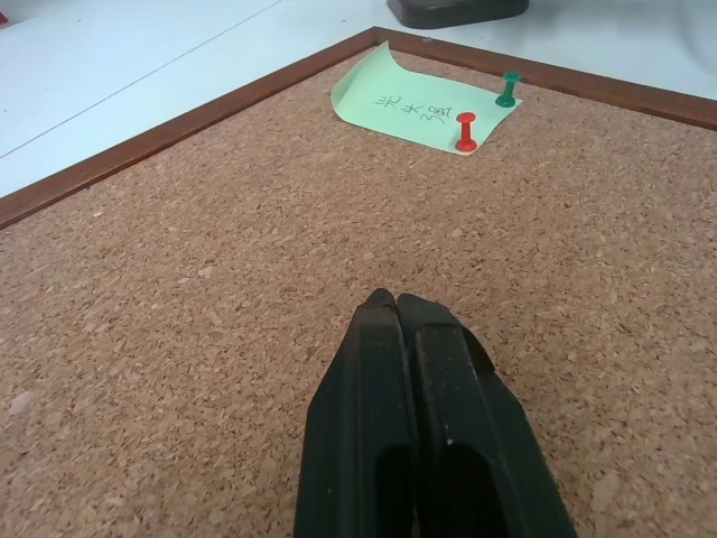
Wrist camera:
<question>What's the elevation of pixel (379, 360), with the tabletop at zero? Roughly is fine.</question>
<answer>It's 35 mm up.</answer>
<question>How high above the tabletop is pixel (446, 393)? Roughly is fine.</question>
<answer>It's 36 mm up.</answer>
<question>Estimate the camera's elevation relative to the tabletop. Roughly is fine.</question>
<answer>It's 95 mm up.</answer>
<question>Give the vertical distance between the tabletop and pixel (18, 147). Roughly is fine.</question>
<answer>It's 0 mm up.</answer>
